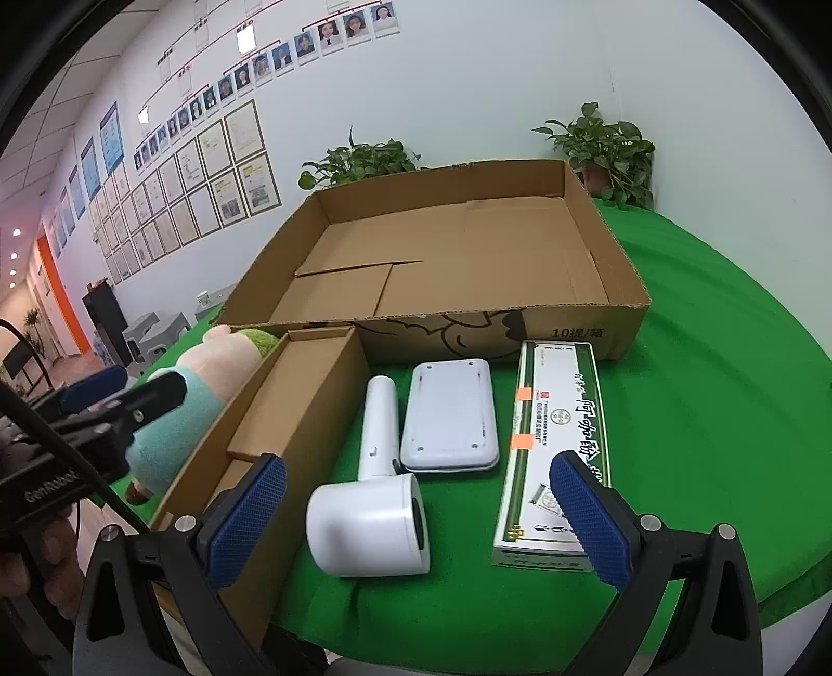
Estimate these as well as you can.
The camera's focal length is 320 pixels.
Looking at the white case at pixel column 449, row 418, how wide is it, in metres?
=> 0.068
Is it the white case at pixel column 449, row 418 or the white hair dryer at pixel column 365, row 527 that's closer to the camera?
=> white hair dryer
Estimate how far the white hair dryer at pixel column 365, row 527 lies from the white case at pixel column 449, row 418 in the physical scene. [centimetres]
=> 11.0
